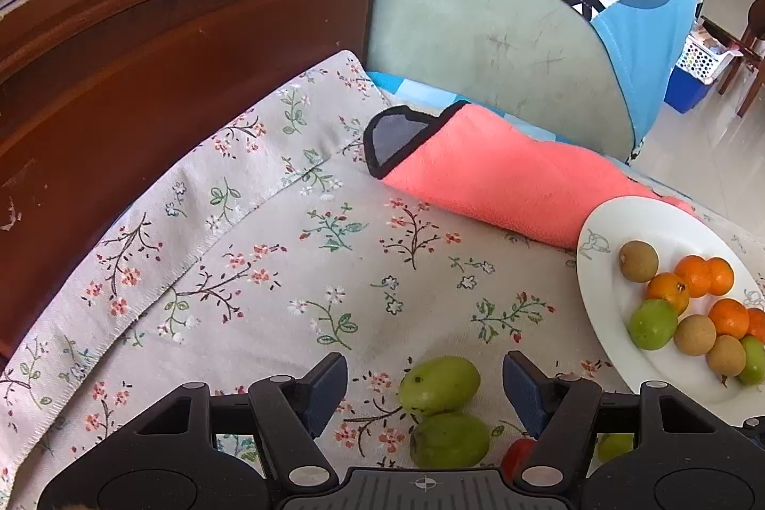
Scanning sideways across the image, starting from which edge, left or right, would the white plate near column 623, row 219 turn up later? left
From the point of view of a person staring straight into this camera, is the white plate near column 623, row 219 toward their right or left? left
